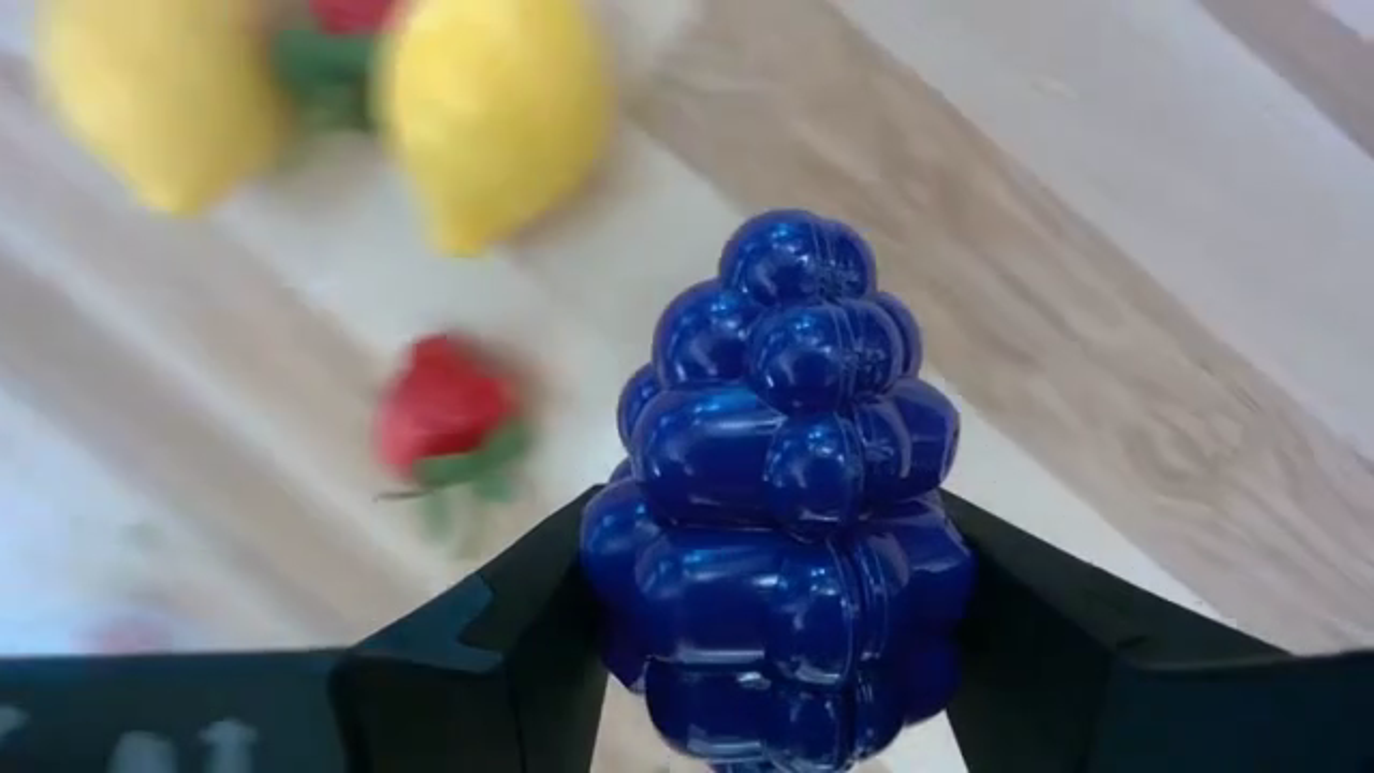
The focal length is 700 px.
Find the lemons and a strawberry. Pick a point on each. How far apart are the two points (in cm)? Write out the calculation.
Lemons: at (490, 108), depth ≈ 12.8 cm
Strawberry: at (445, 409), depth ≈ 15.3 cm
Gap across the image ≈ 5.9 cm
Depth gap = 15.3 − 12.8 = 2.5 cm
Total distance = √(gap across the image² + depth gap²) = √(5.9² + 2.5²) = 6.4 cm
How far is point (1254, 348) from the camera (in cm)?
15.3
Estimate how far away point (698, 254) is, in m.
0.165
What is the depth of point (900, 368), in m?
0.083
